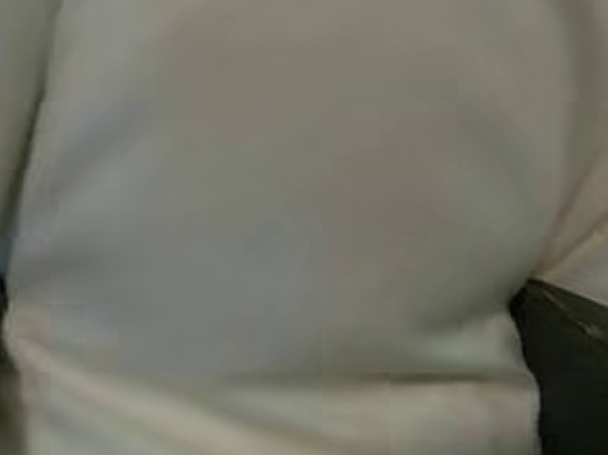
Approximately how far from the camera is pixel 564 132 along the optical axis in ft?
0.325

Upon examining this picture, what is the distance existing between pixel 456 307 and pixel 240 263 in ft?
0.084

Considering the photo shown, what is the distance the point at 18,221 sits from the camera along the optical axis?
96 mm

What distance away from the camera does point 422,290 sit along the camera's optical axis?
0.097 m

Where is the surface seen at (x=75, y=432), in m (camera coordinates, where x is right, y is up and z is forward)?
(-0.026, -0.023, 0.096)

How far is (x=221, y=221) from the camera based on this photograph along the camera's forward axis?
0.291 ft

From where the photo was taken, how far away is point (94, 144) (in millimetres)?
88

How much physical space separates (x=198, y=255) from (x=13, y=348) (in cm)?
2.5

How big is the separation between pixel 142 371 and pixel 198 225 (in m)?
0.018

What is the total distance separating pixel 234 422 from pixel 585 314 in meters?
0.038

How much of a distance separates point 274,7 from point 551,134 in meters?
0.035

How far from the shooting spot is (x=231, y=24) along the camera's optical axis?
0.273 ft

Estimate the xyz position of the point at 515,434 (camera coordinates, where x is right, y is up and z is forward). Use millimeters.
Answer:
(23, -23, 100)

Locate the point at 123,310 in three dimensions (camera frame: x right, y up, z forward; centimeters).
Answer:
(-2.0, -0.9, 9.3)

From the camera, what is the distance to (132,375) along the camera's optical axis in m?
0.094

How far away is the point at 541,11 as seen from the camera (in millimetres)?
92

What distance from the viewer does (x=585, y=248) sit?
0.348ft
